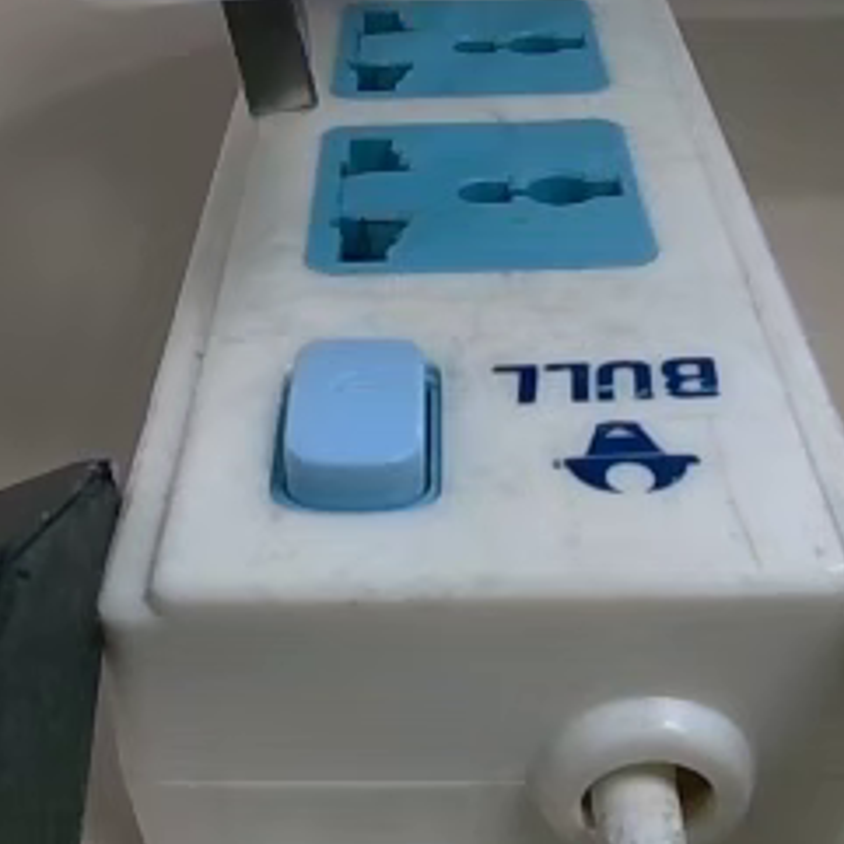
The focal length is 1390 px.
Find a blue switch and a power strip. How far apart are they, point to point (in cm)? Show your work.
Blue switch: pixel (362, 393), depth ≈ 10.4 cm
Power strip: pixel (502, 523), depth ≈ 9.8 cm
Difference in the image plane ≈ 1.3 cm
Depth difference = 10.4 - 9.8 = 0.6 cm
Straight-line distance = √(difference in the image plane² + depth difference²) = √(1.3² + 0.6²) = 1.4 cm
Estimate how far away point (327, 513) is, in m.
0.100
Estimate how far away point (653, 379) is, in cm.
11.1
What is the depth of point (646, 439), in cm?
10.4
